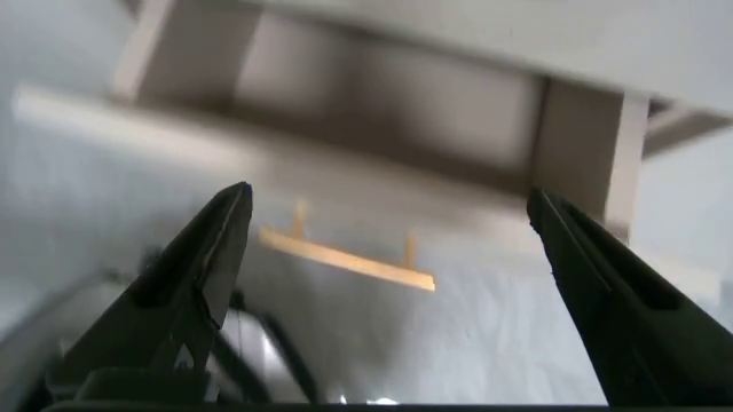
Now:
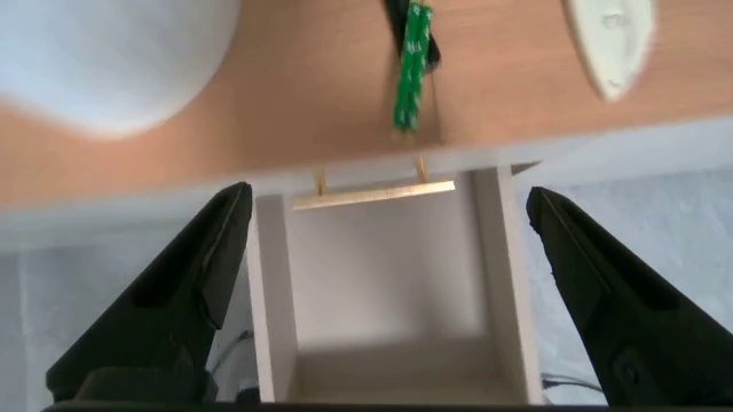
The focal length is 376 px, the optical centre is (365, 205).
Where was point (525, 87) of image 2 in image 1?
out of view
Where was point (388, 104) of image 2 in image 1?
out of view
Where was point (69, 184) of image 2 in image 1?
out of view
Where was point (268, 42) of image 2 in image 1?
out of view
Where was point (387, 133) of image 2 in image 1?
out of view
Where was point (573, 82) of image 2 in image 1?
out of view
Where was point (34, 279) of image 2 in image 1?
out of view
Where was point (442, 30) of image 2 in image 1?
out of view
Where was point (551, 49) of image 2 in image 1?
out of view
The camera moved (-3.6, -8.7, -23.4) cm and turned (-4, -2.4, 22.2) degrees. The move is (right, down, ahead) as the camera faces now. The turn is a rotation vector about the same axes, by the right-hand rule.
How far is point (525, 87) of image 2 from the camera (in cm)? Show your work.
Match in image 1: out of view, so can't triangulate
Estimated depth: about 20.1 cm
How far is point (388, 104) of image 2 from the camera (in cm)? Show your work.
Match in image 1: out of view, so can't triangulate
Estimated depth: about 20.6 cm
